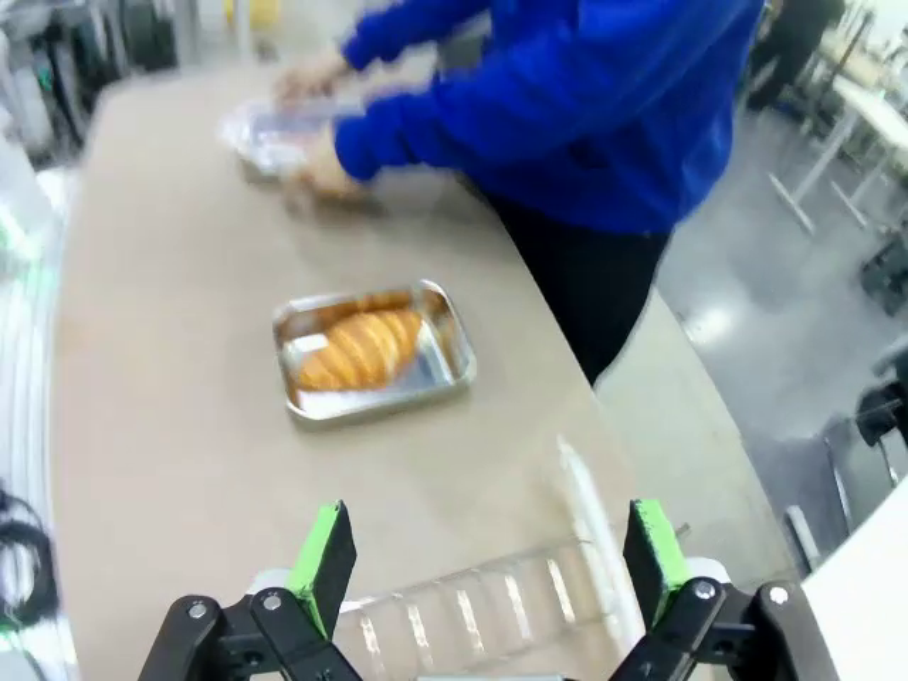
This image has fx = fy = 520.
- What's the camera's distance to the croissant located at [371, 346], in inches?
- 19.6 in
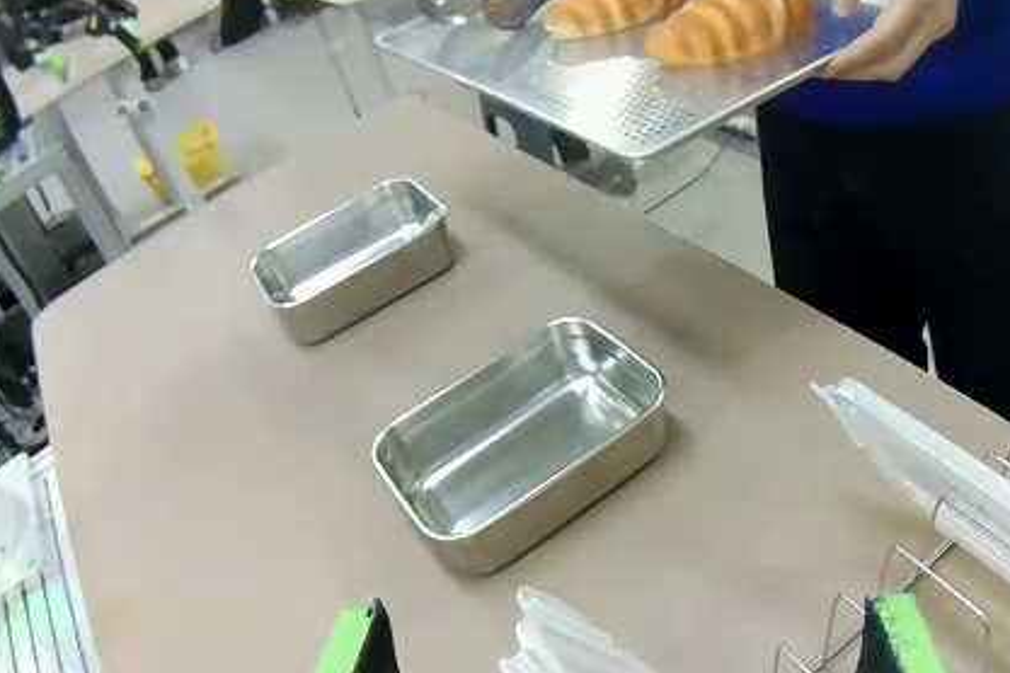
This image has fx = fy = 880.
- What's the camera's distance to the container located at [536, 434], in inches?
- 25.0 in
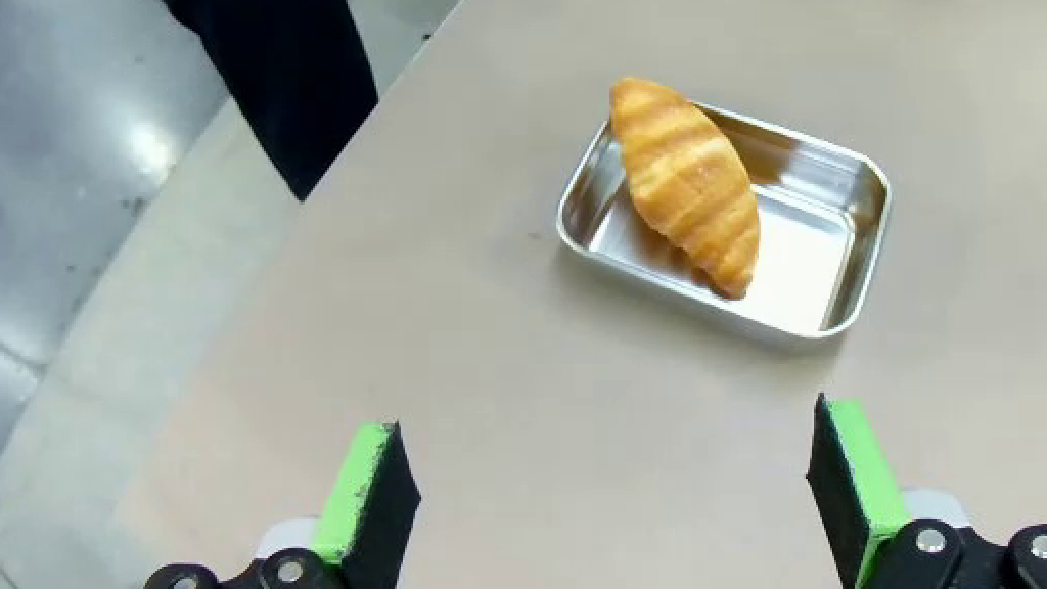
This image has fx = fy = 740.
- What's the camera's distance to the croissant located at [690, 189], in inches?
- 16.7 in
